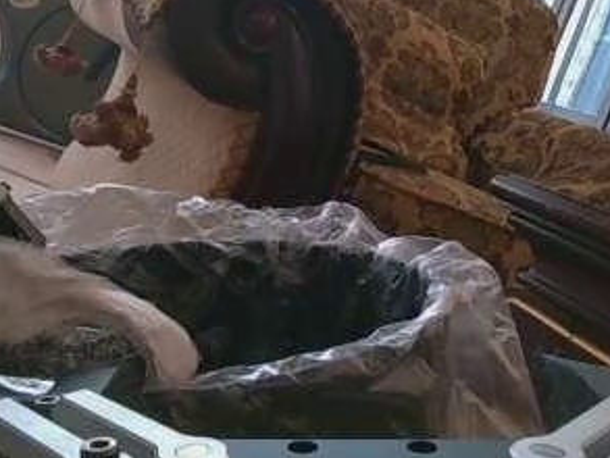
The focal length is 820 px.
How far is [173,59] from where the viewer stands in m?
1.049

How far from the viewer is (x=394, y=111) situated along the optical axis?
1.642 meters

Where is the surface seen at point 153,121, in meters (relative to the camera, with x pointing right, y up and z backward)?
(-0.204, 0.145, -1.088)

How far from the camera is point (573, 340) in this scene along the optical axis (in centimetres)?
68.4

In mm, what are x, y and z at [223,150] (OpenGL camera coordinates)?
(-112, 109, -1125)

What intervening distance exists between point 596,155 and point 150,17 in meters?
1.009

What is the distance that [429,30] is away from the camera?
1.738 metres

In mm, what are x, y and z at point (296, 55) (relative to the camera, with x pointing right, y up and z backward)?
(-11, 231, -1071)

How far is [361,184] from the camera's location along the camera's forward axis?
1.165m

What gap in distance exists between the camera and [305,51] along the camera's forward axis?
107.3 cm

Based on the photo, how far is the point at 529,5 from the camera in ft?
6.331

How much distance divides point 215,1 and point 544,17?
120.7 centimetres

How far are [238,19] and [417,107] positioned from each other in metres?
0.717

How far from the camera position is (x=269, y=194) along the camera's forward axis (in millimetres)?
1117

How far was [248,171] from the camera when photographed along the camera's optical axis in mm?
1121
